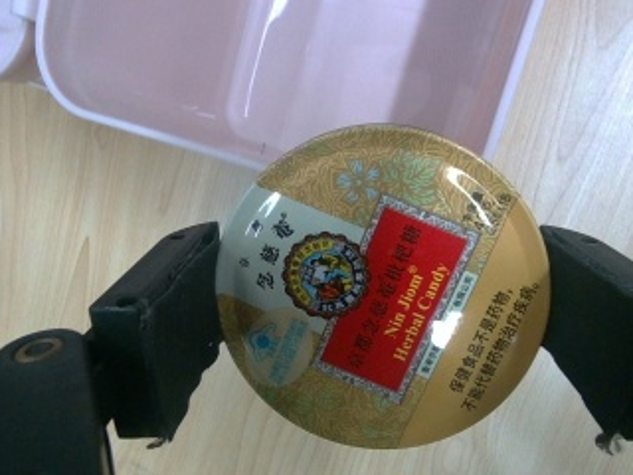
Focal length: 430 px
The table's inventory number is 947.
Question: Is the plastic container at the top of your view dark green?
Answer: No, the plastic container is pale pink.

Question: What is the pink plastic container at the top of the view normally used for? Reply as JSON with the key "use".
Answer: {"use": "holding or storing items"}

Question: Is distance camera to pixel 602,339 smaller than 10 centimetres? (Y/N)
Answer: Y

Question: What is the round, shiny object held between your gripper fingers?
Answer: A tin of herbal candy

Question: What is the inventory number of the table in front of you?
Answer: The table's inventory number is 947.

